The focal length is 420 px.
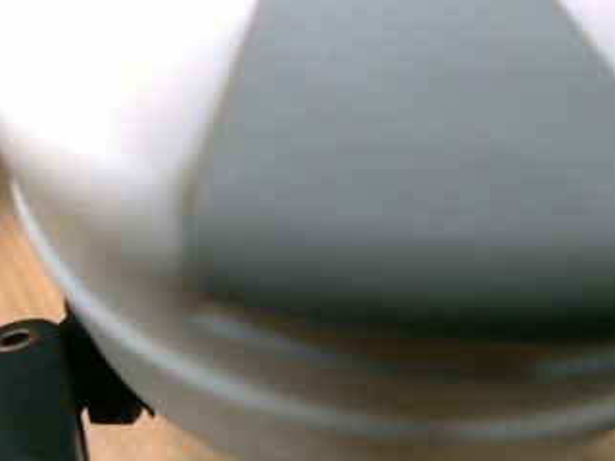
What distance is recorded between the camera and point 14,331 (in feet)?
0.215

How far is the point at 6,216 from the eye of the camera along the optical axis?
226 mm

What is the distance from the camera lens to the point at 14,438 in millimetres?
47

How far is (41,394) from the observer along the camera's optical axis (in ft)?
0.175

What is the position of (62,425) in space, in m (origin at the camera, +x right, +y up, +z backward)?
(-0.029, -0.023, -0.049)

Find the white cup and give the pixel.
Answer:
(339, 221)

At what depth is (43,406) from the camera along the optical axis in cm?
5.2

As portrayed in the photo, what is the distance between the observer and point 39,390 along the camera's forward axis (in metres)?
0.054

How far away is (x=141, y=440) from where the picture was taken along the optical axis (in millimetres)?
147

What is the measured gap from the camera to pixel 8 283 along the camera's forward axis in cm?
19.8
